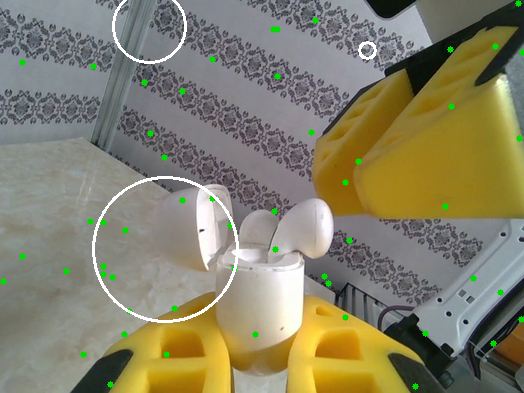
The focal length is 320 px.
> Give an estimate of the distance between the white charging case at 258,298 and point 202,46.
0.765 meters
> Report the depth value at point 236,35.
0.702 meters
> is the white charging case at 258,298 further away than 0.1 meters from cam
no
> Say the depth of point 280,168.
0.745 meters
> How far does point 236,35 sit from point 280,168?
0.307 meters
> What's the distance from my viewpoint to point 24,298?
0.364 meters
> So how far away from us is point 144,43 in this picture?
0.768 meters
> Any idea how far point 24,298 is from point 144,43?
0.634 meters
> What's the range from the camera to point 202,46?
0.729 meters
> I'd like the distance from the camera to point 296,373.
0.061 meters
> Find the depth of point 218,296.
0.076 meters
